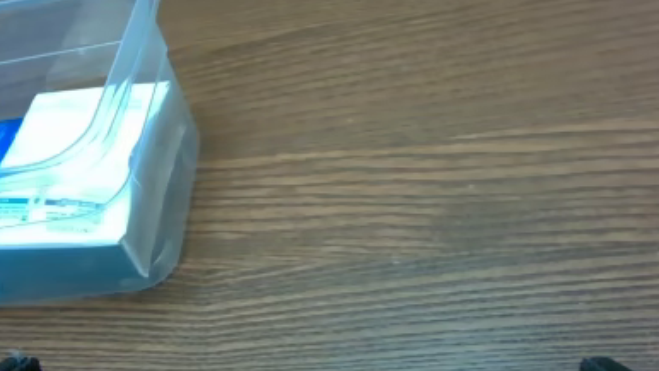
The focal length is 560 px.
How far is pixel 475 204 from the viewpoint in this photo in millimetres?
264

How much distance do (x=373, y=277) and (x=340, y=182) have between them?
0.06m

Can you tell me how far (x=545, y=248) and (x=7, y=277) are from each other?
24.4cm

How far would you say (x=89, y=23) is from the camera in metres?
0.28

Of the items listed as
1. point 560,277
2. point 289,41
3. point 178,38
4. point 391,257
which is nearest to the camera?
point 560,277

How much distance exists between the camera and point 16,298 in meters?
0.27

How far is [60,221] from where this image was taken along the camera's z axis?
0.24 meters

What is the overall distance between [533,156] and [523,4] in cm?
13.1

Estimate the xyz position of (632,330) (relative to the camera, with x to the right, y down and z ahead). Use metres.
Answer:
(0.114, 0.055, 0.214)

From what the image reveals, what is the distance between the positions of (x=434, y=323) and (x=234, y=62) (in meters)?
0.23

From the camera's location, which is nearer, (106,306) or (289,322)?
(289,322)

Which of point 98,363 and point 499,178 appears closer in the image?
point 98,363

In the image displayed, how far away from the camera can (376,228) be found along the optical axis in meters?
0.27

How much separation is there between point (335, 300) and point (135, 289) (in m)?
0.10

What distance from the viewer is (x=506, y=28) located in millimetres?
345

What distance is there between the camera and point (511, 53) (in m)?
0.33

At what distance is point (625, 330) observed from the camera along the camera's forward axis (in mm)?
215

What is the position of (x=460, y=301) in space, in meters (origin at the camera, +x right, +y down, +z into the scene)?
(0.054, 0.048, 0.233)

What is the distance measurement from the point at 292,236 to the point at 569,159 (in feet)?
0.45

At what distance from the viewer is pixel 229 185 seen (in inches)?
11.81

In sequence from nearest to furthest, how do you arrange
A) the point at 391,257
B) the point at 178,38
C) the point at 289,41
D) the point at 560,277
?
the point at 560,277 → the point at 391,257 → the point at 289,41 → the point at 178,38

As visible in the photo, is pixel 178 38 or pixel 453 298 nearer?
pixel 453 298

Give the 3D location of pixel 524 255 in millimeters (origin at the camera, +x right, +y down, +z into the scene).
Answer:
(84, 30, 242)
